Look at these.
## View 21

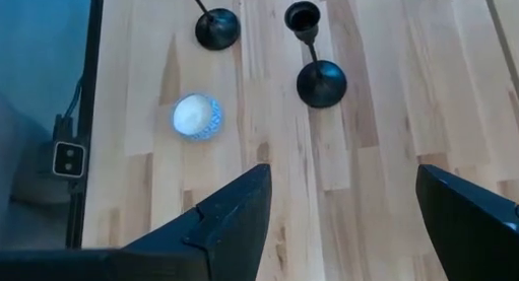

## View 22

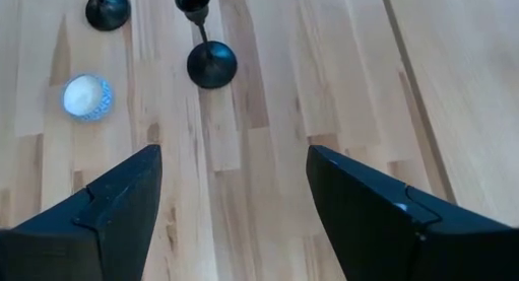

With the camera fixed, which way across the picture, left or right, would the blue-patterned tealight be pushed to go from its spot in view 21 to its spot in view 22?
left

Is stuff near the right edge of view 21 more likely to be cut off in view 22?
no

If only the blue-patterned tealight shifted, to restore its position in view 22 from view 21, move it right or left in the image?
left

